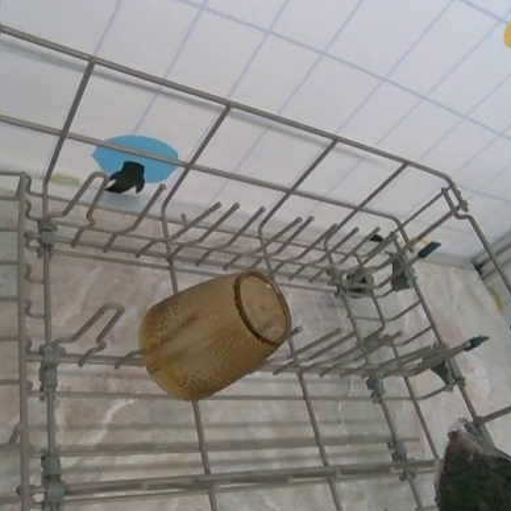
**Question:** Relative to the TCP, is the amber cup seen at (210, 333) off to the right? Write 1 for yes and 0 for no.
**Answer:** 1

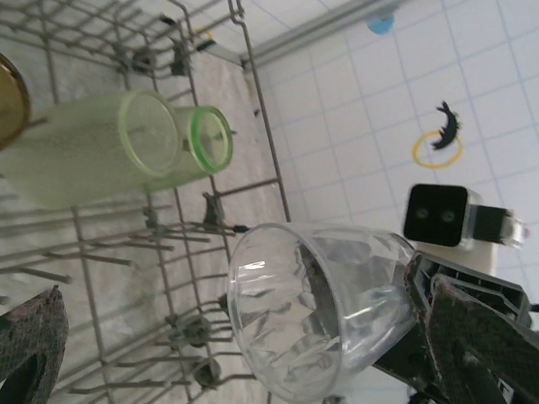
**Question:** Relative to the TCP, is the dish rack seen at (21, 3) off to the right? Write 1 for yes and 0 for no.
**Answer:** 0

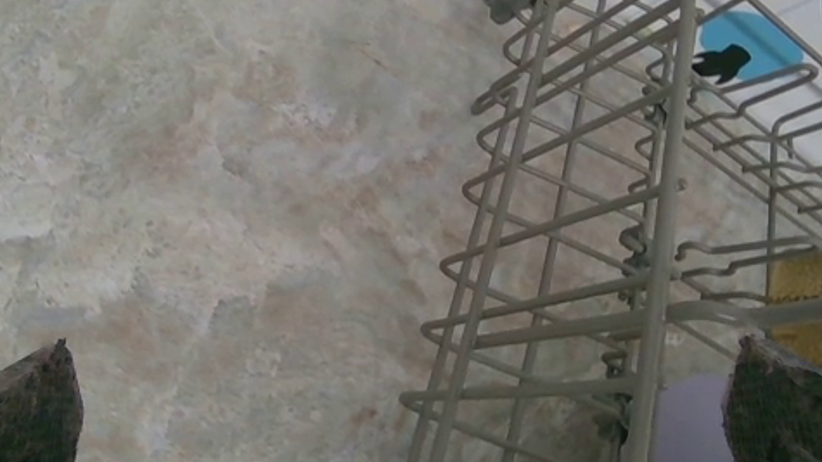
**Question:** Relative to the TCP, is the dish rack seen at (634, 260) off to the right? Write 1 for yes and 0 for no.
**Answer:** 1

